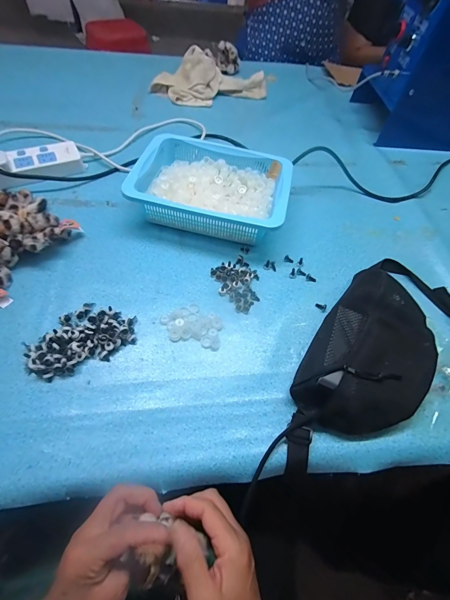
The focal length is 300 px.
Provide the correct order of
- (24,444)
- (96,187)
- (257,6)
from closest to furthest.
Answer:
(24,444) < (96,187) < (257,6)

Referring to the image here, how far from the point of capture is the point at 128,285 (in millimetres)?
484

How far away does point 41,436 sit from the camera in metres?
0.354

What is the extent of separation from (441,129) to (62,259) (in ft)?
2.975

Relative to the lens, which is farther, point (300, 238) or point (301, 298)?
point (300, 238)

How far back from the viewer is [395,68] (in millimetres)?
675

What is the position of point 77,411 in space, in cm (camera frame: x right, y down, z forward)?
(-18.6, 14.1, 37.3)

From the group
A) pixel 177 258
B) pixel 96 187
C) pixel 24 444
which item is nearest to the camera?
pixel 24 444

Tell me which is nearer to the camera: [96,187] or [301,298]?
[301,298]

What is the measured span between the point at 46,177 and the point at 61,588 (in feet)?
2.050

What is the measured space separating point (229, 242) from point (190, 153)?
0.261m

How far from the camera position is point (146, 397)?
15.37 inches

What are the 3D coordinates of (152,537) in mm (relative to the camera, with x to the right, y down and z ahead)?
(-65, 213, 266)

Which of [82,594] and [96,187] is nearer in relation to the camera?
[82,594]

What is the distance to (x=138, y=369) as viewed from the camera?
410 mm

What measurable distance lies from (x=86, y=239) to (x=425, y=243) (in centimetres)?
64.1

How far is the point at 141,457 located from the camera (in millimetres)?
352

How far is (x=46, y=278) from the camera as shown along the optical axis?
1.561 feet

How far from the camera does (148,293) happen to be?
47.8 cm

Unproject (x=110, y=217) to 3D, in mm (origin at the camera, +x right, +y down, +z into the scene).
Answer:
(-220, -157, 566)

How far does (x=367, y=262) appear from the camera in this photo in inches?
21.62

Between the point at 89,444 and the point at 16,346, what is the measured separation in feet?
0.572

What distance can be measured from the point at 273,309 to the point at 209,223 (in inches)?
7.55
